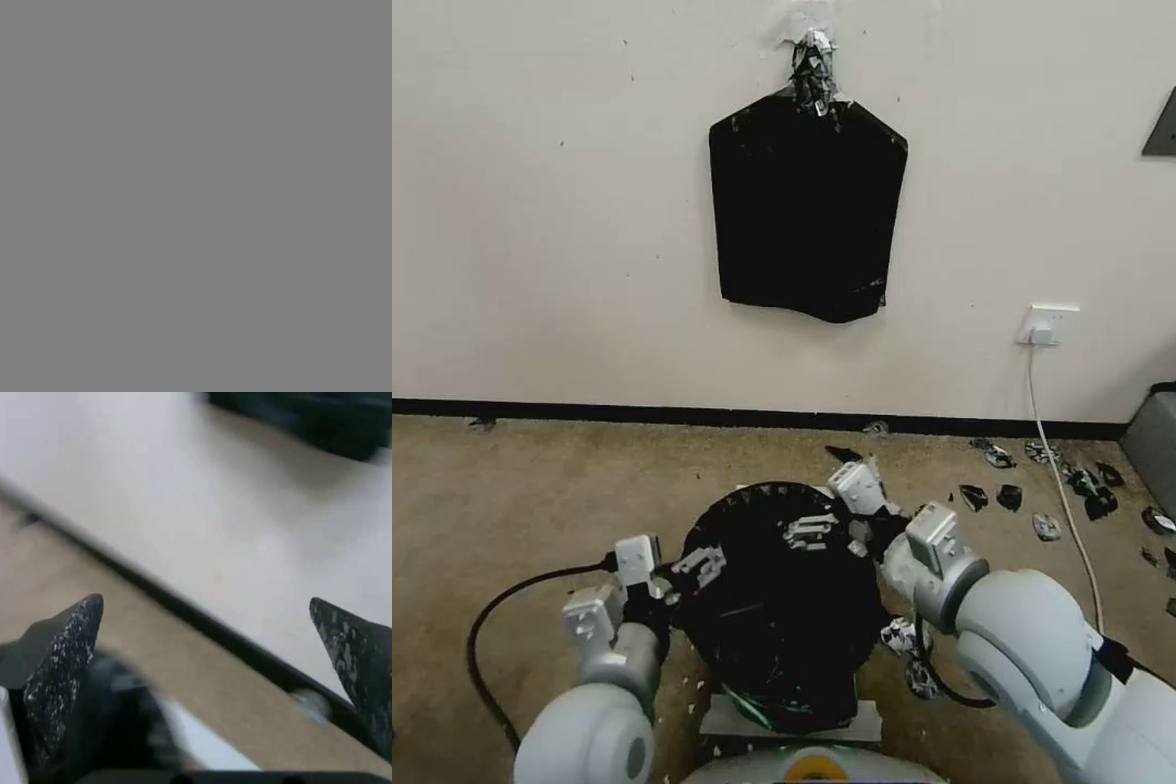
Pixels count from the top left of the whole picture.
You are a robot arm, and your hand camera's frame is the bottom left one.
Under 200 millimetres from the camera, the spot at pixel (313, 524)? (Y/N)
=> N
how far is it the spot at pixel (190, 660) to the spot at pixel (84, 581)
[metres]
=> around 0.340 metres
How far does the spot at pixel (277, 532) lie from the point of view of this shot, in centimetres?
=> around 44.3 centimetres
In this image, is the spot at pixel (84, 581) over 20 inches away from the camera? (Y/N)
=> Y
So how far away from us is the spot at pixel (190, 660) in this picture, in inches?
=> around 23.4 inches
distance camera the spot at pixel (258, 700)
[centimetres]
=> around 55.4 centimetres
